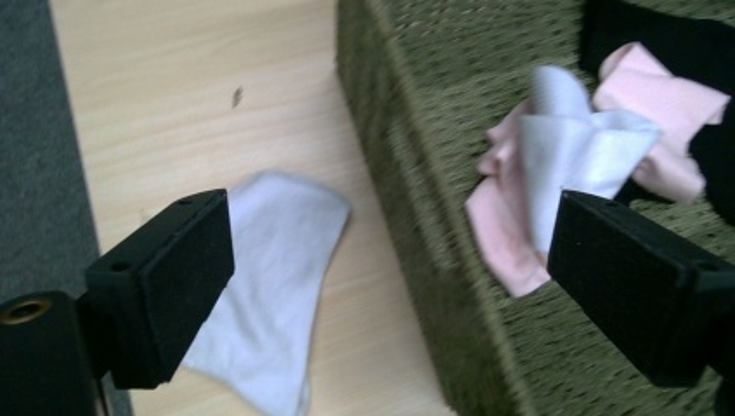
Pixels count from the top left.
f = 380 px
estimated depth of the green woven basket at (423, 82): 28 cm
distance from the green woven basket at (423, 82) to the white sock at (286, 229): 15 cm
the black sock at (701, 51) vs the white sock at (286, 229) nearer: the white sock
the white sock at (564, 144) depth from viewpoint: 22 cm
